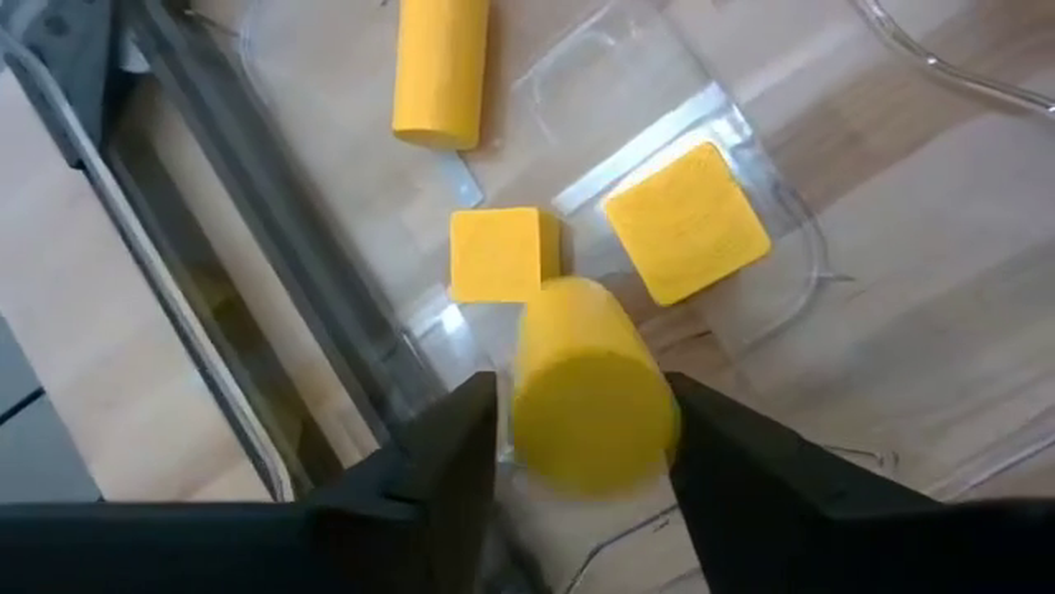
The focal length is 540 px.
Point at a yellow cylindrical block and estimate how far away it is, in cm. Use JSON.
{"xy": [426, 68], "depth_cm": 18.0}
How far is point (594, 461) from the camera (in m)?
0.085
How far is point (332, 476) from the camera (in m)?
0.218
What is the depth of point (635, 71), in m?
0.183
